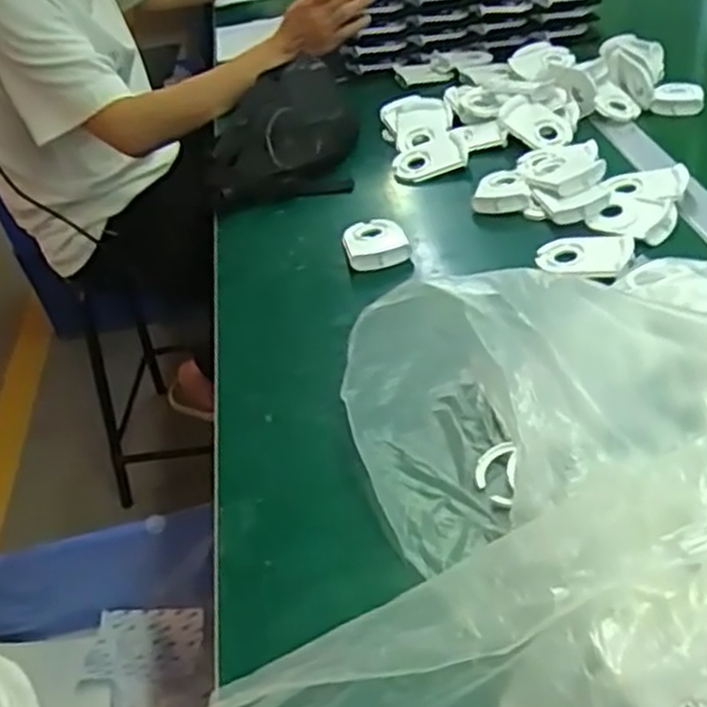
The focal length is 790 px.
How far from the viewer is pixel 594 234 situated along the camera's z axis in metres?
0.73

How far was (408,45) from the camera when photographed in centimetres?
112.1

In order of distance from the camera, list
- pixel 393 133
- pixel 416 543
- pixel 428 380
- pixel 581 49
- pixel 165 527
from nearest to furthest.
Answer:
pixel 416 543
pixel 428 380
pixel 393 133
pixel 581 49
pixel 165 527

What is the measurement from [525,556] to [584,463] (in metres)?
0.07

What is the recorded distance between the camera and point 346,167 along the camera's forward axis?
906mm

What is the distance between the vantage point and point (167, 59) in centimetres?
234.2

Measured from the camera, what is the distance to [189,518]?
4.461 feet

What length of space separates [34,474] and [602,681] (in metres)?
2.03

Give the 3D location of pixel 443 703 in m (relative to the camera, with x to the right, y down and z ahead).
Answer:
(0.043, 0.165, 0.381)

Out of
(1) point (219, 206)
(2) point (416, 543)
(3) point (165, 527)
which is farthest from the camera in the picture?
(3) point (165, 527)

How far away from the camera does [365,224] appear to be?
794 mm

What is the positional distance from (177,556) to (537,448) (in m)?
1.06

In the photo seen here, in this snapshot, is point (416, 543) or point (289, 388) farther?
point (289, 388)

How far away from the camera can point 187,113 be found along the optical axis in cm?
108.8

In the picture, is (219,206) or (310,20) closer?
(219,206)

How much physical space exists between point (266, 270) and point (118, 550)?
78.4 centimetres

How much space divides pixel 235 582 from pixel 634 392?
283 mm

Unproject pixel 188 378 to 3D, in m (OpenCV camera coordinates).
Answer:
(-0.340, 0.050, 1.688)

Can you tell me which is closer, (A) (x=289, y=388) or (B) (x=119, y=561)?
(A) (x=289, y=388)

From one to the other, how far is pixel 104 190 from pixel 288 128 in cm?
49.3

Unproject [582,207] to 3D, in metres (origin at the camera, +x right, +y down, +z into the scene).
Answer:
(0.223, -0.142, 0.750)

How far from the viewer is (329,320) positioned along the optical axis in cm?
70.1

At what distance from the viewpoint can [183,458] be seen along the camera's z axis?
172.0cm
